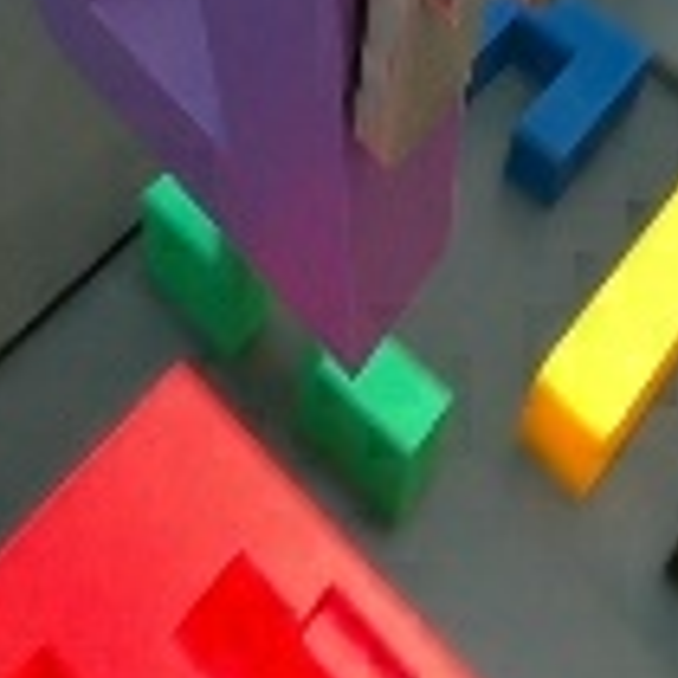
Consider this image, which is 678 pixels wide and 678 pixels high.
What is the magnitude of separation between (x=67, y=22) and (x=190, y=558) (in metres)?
0.202

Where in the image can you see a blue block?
(565, 106)

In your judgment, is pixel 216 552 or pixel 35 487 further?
pixel 35 487

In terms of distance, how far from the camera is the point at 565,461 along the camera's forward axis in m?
0.477

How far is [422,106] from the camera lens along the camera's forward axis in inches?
5.51

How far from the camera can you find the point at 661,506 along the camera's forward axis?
1.592 ft

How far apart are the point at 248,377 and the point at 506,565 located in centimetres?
13.5

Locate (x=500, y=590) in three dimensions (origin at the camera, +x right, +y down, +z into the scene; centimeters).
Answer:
(6.9, 8.1, 45.5)

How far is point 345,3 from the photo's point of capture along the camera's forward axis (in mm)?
127

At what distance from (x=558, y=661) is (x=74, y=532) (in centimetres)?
20.5

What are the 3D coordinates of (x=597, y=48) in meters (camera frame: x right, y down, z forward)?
(0.149, -0.127, 0.591)

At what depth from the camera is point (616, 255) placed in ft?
1.830

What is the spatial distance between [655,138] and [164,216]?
30.2cm

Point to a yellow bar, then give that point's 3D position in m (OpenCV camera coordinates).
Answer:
(668, 300), at (0.155, -0.015, 0.496)

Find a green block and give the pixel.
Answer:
(339,377)

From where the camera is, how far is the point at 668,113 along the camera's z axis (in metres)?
0.618

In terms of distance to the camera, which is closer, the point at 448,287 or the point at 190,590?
the point at 190,590

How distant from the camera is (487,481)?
1.577ft

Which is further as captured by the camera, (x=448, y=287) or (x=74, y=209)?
(x=448, y=287)

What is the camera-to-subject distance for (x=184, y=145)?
20.6 cm
